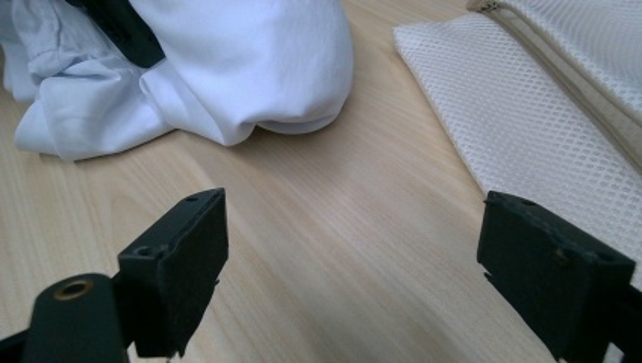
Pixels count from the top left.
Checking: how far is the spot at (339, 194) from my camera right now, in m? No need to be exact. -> 0.16
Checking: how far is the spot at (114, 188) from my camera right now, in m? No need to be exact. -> 0.17
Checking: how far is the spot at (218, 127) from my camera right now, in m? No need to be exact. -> 0.16
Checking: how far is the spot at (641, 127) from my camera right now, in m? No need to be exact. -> 0.14
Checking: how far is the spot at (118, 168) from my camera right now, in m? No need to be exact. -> 0.18
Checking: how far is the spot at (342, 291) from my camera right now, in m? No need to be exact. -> 0.13
